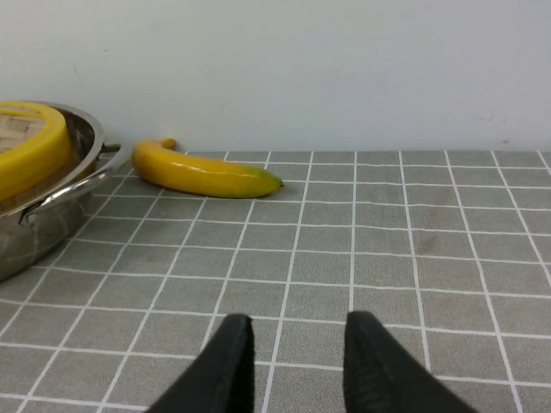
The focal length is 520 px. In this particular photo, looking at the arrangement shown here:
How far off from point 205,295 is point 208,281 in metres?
0.02

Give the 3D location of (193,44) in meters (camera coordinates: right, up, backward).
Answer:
(-0.084, 0.166, -0.538)

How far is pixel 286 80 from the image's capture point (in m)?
0.55

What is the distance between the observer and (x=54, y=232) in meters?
0.42

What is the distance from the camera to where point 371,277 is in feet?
1.28

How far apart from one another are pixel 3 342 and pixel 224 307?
147 millimetres

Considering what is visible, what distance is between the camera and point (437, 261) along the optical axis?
0.40 meters

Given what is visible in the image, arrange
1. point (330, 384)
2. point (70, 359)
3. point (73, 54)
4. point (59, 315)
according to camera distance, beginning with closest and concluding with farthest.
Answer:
point (330, 384), point (70, 359), point (59, 315), point (73, 54)

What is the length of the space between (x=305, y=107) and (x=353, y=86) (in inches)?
2.17

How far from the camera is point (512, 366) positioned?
1.011ft

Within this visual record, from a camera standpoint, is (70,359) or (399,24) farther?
(399,24)

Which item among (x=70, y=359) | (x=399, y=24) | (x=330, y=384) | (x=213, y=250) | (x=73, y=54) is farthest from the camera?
(x=73, y=54)

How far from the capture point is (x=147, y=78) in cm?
56.5

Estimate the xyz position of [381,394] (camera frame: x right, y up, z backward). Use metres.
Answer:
(0.017, -0.030, -0.084)

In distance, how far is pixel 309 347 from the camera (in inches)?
13.08

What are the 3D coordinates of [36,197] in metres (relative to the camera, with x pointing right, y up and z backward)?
(-0.171, 0.006, -0.375)

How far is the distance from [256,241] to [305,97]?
0.19 m

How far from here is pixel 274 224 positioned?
18.21 inches

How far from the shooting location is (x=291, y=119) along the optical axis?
572 mm

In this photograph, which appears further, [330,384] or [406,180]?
[406,180]

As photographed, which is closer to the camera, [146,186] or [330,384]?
[330,384]

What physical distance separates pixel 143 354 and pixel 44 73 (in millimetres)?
380

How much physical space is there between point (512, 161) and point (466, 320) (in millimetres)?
263
